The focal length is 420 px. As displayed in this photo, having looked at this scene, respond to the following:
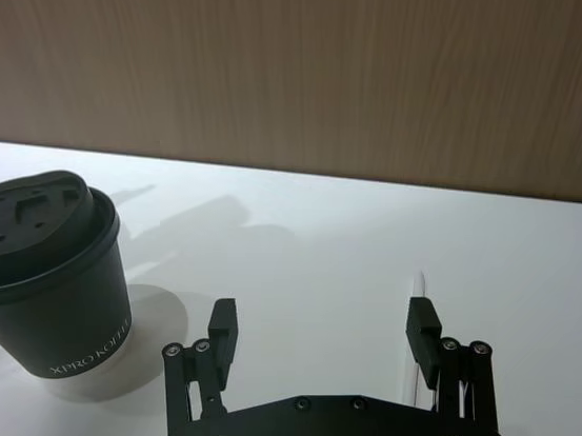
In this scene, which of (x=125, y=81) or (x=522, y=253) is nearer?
(x=522, y=253)

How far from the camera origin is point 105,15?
39.3 cm

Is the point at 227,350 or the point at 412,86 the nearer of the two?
the point at 227,350

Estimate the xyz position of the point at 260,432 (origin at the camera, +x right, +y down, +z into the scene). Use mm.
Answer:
(-8, 56, 107)

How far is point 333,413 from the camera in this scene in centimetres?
11.1

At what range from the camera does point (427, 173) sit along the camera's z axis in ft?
1.348

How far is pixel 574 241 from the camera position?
14.03 inches

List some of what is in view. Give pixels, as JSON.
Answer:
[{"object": "straw", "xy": [418, 291]}]

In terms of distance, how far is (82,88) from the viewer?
0.451 meters

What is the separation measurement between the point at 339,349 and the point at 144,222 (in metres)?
0.219

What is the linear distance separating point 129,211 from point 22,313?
218 millimetres

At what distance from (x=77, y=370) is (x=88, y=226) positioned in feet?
0.299

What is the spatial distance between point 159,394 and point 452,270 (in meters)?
0.234

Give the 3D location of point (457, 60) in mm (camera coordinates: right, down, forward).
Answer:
(138, -130, 340)

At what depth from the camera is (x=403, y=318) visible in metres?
0.292

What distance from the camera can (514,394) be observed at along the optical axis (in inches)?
9.63

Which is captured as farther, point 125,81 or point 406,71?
point 125,81

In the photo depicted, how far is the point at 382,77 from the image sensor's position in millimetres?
364
